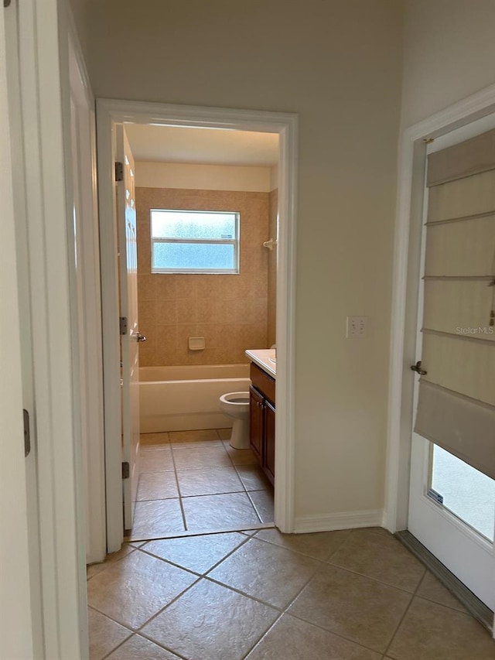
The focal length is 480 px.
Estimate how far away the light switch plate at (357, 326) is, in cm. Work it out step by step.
Edge pixels: (346, 326), (367, 326)
Physical size ≈ 11.3 cm
Size in the image = 367 − 346 = 21 px
Distance from the camera = focal length × physical size / size in the image = 480 × 11.3 / 21 = 258.3 cm
